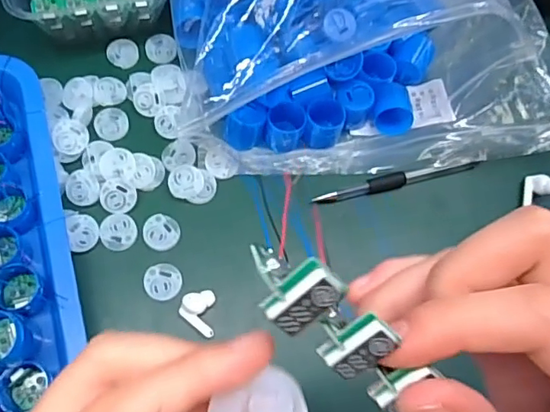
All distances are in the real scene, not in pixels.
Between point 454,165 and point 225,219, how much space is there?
63.9 cm

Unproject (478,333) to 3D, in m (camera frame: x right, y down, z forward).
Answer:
(0.049, 0.031, 0.137)

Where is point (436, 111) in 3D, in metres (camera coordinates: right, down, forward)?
(0.126, -0.076, 0.422)

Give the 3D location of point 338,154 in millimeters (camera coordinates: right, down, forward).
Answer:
(48, -42, 414)

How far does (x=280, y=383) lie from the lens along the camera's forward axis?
14.3cm

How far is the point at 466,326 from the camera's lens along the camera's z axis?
0.138m

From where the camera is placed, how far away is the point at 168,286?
360 millimetres

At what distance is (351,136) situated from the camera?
42.3cm

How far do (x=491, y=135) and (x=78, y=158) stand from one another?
31.9 centimetres

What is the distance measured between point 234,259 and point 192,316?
67.0cm

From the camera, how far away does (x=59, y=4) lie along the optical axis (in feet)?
1.246

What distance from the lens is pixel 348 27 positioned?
424 millimetres

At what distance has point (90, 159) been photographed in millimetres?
380

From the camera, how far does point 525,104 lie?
0.420 metres

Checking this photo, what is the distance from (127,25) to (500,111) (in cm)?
30.8

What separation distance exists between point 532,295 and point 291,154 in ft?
0.950

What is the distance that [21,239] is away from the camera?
35.3 cm

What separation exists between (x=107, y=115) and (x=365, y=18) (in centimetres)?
22.6
